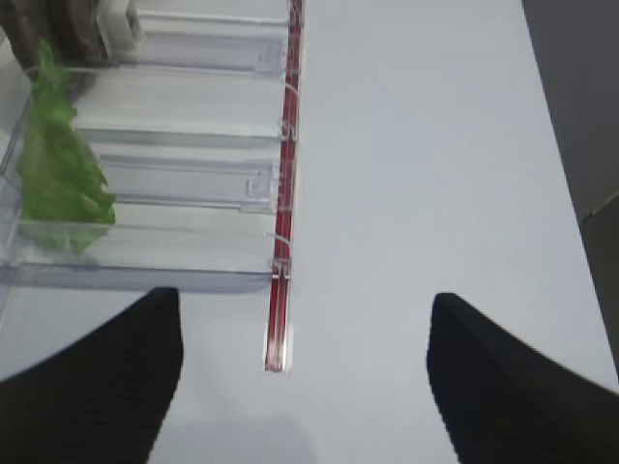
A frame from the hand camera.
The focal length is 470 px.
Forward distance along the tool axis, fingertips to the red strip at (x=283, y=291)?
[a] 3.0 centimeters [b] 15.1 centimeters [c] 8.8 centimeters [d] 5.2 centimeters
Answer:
[b]
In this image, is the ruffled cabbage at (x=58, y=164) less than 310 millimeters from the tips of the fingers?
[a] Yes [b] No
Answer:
[a]
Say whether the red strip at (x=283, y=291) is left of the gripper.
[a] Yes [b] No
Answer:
[a]
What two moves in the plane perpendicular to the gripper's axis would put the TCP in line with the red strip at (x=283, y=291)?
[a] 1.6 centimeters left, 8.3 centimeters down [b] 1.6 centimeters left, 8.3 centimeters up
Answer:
[a]
